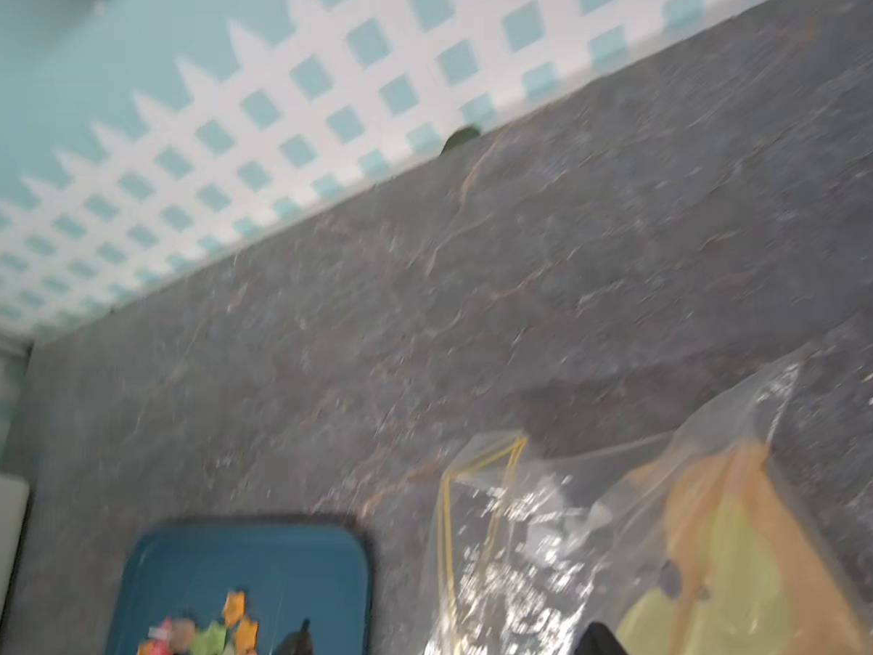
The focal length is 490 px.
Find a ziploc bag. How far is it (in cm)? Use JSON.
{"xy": [656, 537], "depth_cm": 27.8}
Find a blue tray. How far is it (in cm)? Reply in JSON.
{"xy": [298, 567], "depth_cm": 37.6}
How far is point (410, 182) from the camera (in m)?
0.470
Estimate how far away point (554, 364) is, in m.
0.341
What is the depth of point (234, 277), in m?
0.551
